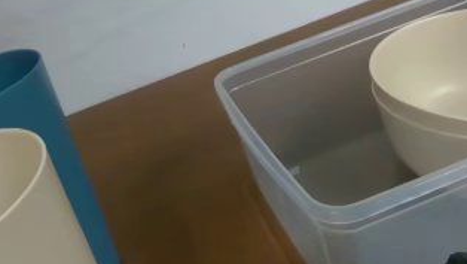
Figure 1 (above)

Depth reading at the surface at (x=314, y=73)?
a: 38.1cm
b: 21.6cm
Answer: a
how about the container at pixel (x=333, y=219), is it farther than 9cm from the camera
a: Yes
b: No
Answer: a
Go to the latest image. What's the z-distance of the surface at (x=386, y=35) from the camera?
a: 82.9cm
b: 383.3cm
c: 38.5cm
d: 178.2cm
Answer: c
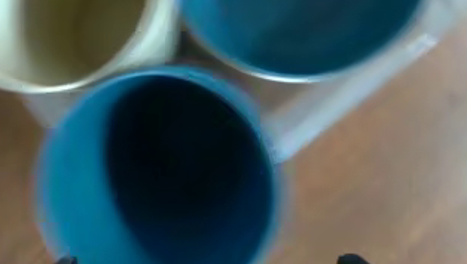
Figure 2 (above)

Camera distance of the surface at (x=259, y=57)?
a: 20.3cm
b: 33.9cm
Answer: b
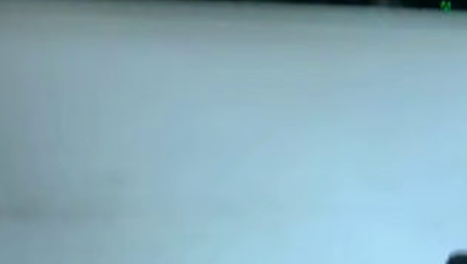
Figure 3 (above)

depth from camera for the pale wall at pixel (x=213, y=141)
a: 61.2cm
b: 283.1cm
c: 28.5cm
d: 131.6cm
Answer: a
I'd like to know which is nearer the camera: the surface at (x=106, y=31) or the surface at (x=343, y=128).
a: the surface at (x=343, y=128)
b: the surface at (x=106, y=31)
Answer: b
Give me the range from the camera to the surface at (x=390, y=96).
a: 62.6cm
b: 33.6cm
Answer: a
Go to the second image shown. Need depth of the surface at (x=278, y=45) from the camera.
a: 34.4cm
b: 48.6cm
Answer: a
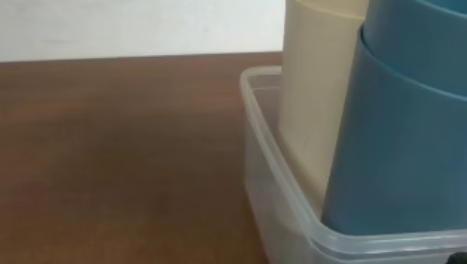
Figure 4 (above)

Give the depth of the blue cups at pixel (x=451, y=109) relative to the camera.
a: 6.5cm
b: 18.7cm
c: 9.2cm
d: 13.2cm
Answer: b
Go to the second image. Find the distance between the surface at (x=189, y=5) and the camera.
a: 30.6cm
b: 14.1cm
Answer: a
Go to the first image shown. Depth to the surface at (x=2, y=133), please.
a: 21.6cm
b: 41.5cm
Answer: a
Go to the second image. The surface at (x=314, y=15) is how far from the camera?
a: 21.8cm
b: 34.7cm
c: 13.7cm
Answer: b
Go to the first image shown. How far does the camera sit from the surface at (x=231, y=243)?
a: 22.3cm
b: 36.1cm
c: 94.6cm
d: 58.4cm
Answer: b
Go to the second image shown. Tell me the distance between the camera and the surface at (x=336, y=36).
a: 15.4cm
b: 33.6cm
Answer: b
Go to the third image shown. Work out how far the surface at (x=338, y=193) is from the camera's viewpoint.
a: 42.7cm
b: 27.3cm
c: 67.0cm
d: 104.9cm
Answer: c
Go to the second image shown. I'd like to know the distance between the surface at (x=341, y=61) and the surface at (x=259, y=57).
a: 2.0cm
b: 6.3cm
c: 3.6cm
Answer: b
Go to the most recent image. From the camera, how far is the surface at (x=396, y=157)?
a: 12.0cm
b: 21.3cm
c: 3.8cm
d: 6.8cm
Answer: b
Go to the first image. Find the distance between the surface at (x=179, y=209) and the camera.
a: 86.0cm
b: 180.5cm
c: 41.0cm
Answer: c
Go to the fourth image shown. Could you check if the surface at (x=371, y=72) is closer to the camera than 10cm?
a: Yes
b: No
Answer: b
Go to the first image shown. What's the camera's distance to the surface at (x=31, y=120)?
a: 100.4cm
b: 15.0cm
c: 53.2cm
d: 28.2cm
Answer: d
